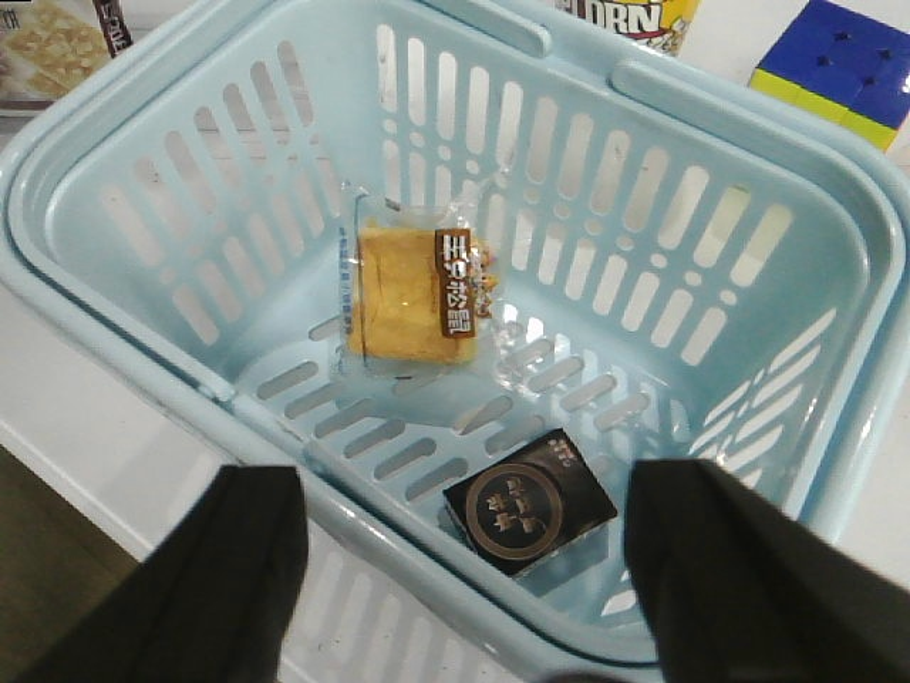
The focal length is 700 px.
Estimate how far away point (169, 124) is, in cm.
31.3
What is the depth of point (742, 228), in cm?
31.4
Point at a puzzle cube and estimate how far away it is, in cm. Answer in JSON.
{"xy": [839, 63], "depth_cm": 43.0}
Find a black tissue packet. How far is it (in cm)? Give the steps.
Pixel: (526, 505)
Edges: (468, 540), (588, 468)
Apparent span = sqrt((588 - 468)^2 + (540 - 468)^2) = 140 px
Real span ≈ 7.2 cm
Distance = focal length * real span / apparent span = 700 * 7.2 / 140 = 36.0 cm
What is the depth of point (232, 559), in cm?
8.9
